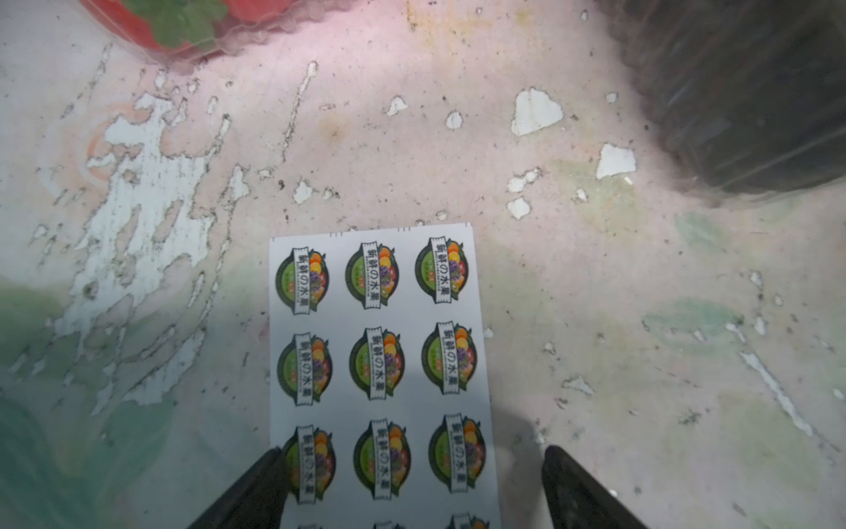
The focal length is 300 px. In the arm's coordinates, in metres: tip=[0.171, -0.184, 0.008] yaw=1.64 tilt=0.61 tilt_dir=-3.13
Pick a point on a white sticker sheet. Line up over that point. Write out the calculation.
White sticker sheet: pixel (383, 432)
Spot straight below the gripper: (413, 449)
Gap right in the picture: about -0.011 m
Gap up in the picture: about 0.005 m
Picture right, in the arm's axes = (cos(yaw), sin(yaw)) = (cos(1.64), sin(1.64)) = (-0.069, 0.998)
Picture up, in the arm's axes = (-sin(yaw), cos(yaw)) = (-0.998, -0.069)
Move = gap right * picture right + gap up * picture up = -0.011 * (-0.069, 0.998) + 0.005 * (-0.998, -0.069) = (-0.004, -0.011) m
New position = tip + move = (0.171, -0.184) + (-0.004, -0.011) = (0.167, -0.195) m
Distance to move = sqrt((-0.004)^2 + (-0.011)^2) = 0.012 m
Lined up to begin with (within 0.02 m)? 0.012 < 0.02, so yes
